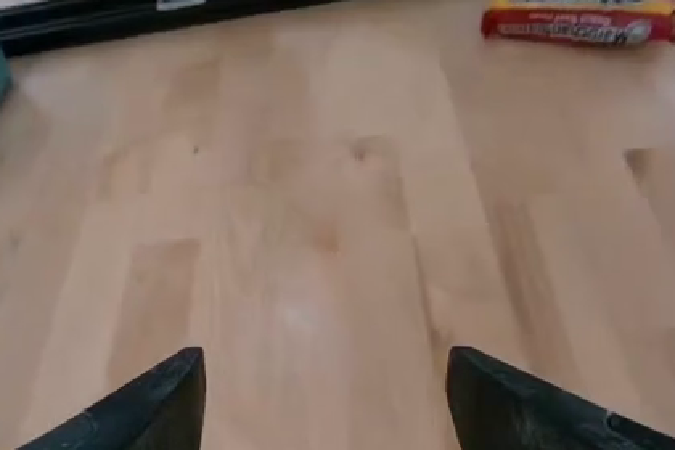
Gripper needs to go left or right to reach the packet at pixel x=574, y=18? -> right
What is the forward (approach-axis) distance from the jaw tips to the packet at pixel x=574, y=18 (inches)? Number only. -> 13.2
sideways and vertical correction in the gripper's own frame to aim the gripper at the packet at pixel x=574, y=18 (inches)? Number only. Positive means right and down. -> (8.1, -4.5)
